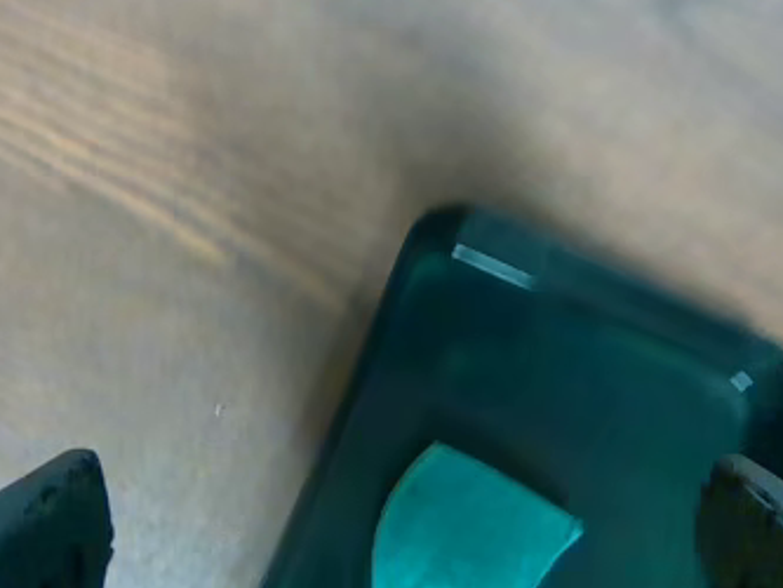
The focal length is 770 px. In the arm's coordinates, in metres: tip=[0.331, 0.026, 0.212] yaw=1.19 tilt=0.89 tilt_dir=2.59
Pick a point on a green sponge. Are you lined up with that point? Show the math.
Green sponge: at (471, 539)
Where the gripper would land if it went straight down: (279, 541)
Gap right in the image ≈ 0.068 m
Gap up in the image ≈ 0.000 m
Image right, in the arm's axes = (cos(yaw), sin(yaw)) = (cos(1.19), sin(1.19)) = (0.372, 0.928)
Image up, in the arm's axes = (-sin(yaw), cos(yaw)) = (-0.928, 0.372)
Move = gap right * image right + gap up * image up = 0.068 * (0.372, 0.928) + 0.000 * (-0.928, 0.372) = (0.025, 0.063) m
Target = tip + move = (0.331, 0.026) + (0.025, 0.063) = (0.356, 0.089) m
Distance to move = sqrt(0.025^2 + 0.063^2) = 0.068 m
Lined up (within 0.02 m)? 0.068 >= 0.02, so no
